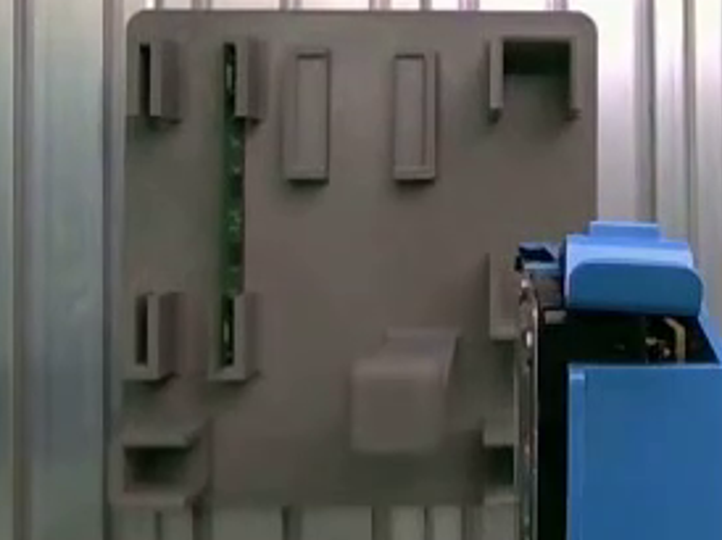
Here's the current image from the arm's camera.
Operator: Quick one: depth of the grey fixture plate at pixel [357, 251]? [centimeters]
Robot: 46.3
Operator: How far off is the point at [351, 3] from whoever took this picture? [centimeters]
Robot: 46.4
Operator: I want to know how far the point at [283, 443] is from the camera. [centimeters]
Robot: 47.4
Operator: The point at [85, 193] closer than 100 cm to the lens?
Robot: Yes.
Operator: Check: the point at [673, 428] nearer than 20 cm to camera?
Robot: Yes.
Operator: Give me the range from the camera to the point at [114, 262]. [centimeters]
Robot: 48.6
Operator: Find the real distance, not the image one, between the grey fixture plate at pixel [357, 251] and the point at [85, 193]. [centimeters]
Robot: 12.4
